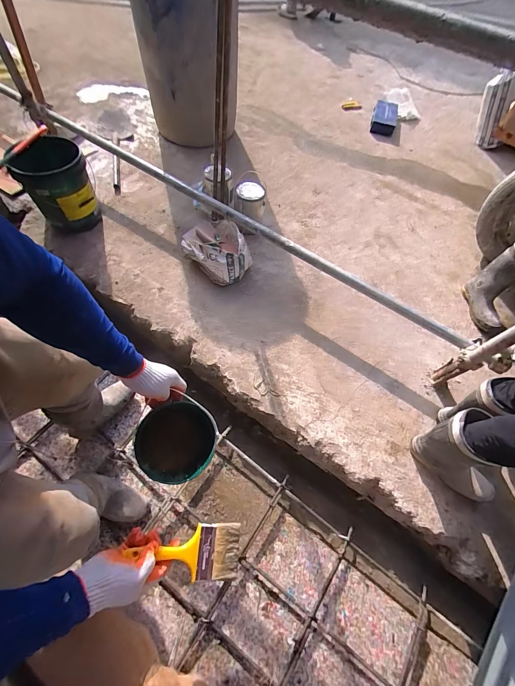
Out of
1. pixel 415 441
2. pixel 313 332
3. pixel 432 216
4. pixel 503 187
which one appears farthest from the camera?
pixel 432 216

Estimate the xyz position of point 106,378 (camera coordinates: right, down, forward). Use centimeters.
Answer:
(-64.7, 15.1, 125.0)

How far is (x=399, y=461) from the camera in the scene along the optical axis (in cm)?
107.0

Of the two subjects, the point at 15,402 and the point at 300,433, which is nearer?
the point at 15,402

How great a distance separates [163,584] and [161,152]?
2007 millimetres

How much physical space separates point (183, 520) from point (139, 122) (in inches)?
82.04

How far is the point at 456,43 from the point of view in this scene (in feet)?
1.956

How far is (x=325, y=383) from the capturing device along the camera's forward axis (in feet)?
3.923

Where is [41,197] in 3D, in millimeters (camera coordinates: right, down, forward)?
(-874, -588, 1180)

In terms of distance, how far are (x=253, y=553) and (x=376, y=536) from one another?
46.5 centimetres

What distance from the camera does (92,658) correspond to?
0.764 m

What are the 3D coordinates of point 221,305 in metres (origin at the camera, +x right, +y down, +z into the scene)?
(-0.163, -0.167, 1.312)

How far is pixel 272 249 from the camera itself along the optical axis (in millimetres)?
1440

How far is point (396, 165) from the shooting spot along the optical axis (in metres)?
1.957

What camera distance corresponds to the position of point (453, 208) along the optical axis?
6.014ft

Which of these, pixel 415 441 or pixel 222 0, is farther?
pixel 415 441

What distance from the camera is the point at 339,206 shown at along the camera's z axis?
1703 mm

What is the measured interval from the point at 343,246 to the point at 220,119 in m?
0.830

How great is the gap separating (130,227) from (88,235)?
0.189 m

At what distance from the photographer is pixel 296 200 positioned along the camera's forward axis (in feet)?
5.436

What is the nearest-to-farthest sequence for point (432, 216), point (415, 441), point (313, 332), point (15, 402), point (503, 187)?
point (15, 402) → point (415, 441) → point (313, 332) → point (503, 187) → point (432, 216)

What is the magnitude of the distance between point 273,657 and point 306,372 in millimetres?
919

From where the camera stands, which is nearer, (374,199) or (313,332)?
(313,332)
